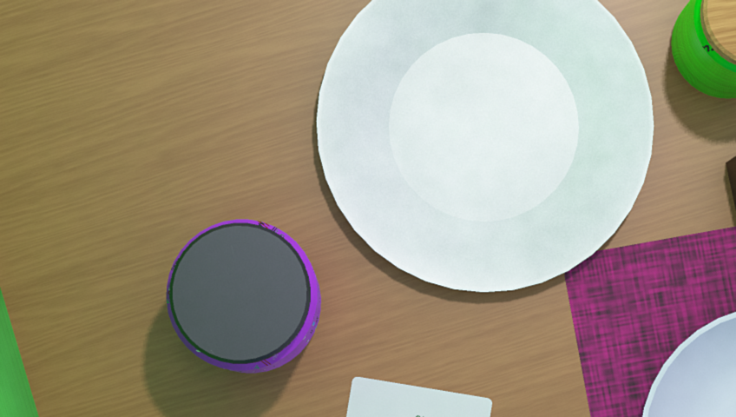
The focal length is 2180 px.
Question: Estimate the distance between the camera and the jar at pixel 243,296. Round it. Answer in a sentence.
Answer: That's 4ft.

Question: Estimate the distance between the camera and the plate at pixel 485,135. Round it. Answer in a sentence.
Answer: That's 4ft.

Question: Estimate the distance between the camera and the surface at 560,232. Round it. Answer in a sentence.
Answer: That's 4ft.

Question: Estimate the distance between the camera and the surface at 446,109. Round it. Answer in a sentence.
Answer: That's 4ft.

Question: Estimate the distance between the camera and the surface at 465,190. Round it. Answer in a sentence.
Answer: That's 4ft.

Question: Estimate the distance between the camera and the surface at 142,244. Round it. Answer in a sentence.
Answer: That's 4ft.

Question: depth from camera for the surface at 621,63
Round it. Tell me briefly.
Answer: 4ft, roughly.

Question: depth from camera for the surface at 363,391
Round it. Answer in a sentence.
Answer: It's roughly 4ft from the lens.

